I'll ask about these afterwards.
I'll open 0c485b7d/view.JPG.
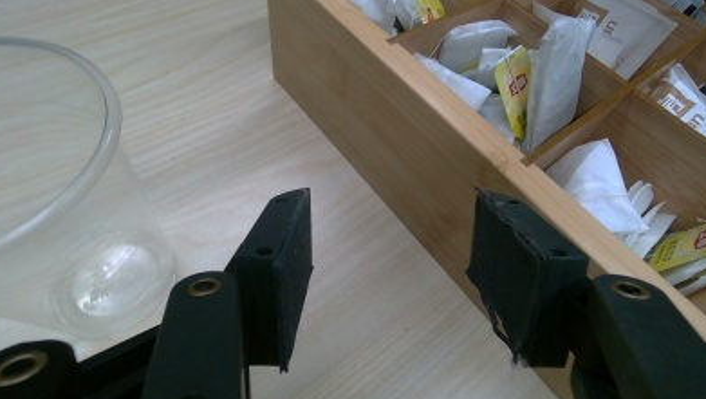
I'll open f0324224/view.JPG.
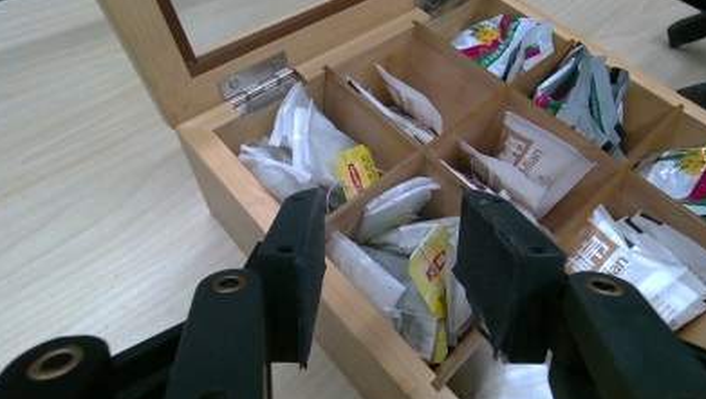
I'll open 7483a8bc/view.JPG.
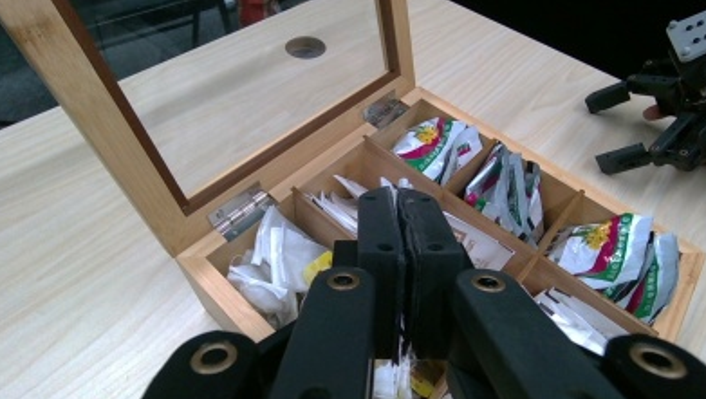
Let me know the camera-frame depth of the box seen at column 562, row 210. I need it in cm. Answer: 27.9
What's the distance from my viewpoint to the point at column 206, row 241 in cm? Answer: 22.7
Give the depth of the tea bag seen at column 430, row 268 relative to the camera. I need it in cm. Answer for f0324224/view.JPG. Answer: 15.3
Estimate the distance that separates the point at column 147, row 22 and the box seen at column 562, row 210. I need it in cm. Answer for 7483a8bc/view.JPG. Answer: 27.9
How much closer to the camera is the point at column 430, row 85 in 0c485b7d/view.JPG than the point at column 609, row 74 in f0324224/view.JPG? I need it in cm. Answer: 8.4
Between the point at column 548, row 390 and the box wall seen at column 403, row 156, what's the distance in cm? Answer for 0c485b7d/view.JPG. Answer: 11.7
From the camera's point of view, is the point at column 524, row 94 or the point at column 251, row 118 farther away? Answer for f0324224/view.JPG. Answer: point at column 524, row 94
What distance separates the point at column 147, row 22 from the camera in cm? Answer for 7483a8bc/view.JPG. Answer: 18.2
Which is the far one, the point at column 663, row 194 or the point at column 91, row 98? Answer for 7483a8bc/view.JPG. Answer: point at column 663, row 194
